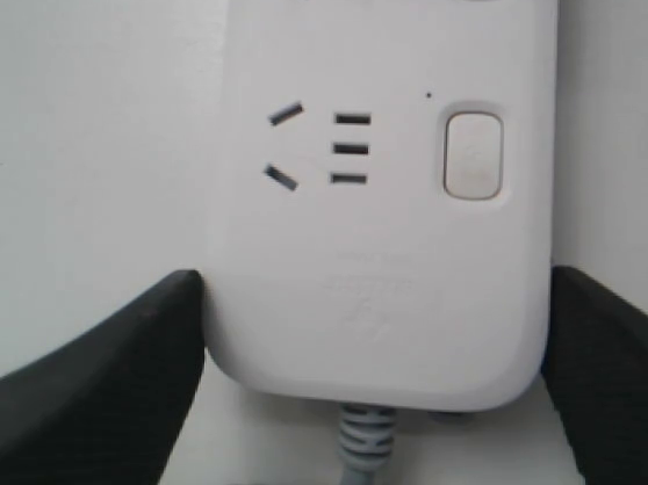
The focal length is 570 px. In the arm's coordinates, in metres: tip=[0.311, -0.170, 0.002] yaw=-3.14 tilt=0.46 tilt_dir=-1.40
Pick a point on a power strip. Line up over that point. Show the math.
Power strip: pixel (378, 270)
Going straight down, the gripper lands at: (377, 333)
Offset right in the picture ≈ 0.000 m
Offset up in the picture ≈ 0.014 m
Picture right, in the arm's axes = (cos(yaw), sin(yaw)) = (cos(-3.14), sin(-3.14)) = (-1.000, -0.002)
Picture up, in the arm's axes = (-sin(yaw), cos(yaw)) = (0.002, -1.000)
Move = offset right · picture right + offset up · picture up = 0.000 · (-1.000, -0.002) + 0.014 · (0.002, -1.000) = (0.000, -0.014) m
Target = tip + move = (0.311, -0.170) + (0.000, -0.014) = (0.311, -0.184) m
Length of the move = √(0.000² + (-0.014)²) = 0.014 m
Lined up to begin with (within 0.02 m)? 0.014 < 0.02, so yes
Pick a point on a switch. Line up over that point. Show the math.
Switch: pixel (473, 131)
Going straight down, the gripper lands at: (377, 333)
Offset right in the picture ≈ 0.019 m
Offset up in the picture ≈ 0.042 m
Picture right, in the arm's axes = (cos(yaw), sin(yaw)) = (cos(-3.14), sin(-3.14)) = (-1.000, -0.002)
Picture up, in the arm's axes = (-sin(yaw), cos(yaw)) = (0.002, -1.000)
Move = offset right · picture right + offset up · picture up = 0.019 · (-1.000, -0.002) + 0.042 · (0.002, -1.000) = (-0.019, -0.042) m
Target = tip + move = (0.311, -0.170) + (-0.019, -0.042) = (0.292, -0.212) m
Length of the move = √((-0.019)² + (-0.042)²) = 0.046 m
Lined up to begin with (within 0.02 m)? 0.046 ≥ 0.02, so no
